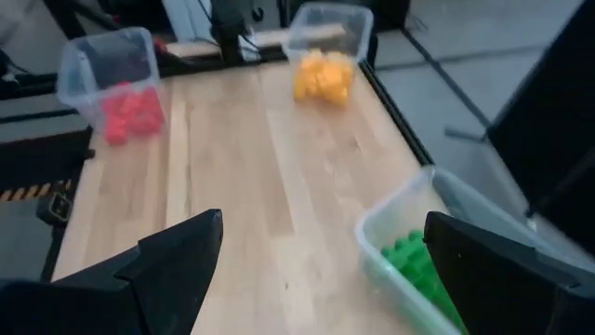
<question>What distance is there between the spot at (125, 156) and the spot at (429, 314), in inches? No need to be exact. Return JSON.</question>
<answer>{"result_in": 26}</answer>
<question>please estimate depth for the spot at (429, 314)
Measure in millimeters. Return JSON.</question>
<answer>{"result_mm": 340}</answer>
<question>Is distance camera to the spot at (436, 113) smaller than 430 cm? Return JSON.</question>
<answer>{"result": true}</answer>
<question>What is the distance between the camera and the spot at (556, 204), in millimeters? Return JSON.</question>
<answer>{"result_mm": 1389}</answer>
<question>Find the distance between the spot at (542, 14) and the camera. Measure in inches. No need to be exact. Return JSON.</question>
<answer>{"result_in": 115}</answer>
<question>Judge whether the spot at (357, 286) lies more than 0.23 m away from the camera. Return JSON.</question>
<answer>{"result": true}</answer>
